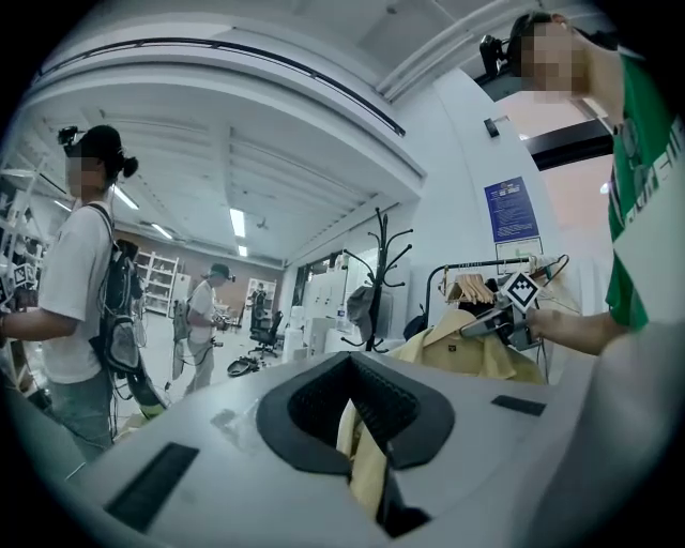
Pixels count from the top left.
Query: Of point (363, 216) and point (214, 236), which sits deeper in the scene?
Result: Point (214, 236).
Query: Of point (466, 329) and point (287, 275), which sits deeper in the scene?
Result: Point (287, 275).
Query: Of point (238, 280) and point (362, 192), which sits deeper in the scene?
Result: Point (238, 280).
